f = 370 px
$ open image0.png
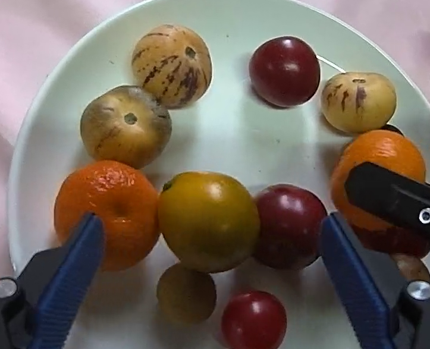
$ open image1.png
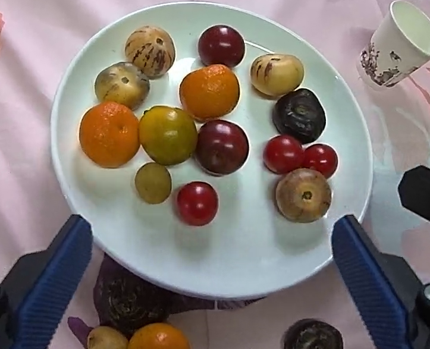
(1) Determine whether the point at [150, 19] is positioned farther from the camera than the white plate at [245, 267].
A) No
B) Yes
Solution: B)
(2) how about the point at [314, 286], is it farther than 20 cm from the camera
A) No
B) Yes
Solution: B)
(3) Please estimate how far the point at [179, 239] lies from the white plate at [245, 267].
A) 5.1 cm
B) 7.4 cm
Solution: A)
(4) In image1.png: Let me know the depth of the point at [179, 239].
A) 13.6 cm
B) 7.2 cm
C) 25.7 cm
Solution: C)
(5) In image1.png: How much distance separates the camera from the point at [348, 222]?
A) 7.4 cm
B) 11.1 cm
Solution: B)
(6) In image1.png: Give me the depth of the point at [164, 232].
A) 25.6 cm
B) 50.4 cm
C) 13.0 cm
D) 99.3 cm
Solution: A)
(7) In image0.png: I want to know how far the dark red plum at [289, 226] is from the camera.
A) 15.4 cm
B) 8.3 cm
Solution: A)
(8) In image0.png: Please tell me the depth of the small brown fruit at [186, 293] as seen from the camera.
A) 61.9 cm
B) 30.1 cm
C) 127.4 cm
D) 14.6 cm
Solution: D)
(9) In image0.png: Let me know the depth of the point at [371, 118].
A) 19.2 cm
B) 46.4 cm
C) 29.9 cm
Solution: A)
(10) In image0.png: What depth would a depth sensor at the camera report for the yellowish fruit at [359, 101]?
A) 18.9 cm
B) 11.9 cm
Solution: A)
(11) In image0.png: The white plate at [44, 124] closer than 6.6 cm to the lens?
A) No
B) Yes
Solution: A)
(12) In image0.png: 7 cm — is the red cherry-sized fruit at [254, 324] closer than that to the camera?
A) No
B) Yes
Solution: A)
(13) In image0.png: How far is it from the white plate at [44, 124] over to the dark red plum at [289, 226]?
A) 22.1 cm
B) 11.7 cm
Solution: B)
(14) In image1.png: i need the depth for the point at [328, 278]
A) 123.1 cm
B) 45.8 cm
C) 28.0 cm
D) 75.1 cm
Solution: C)
